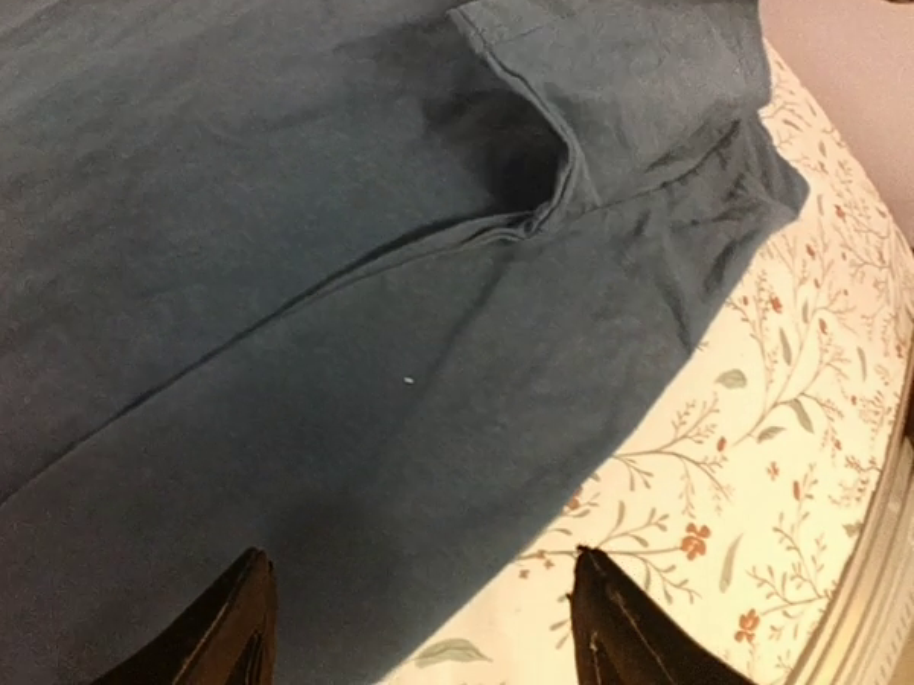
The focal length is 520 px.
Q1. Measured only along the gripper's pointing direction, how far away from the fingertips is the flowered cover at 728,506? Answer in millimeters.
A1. 82mm

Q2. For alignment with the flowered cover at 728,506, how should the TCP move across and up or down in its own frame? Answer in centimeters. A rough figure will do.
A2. 14cm right / 8cm down

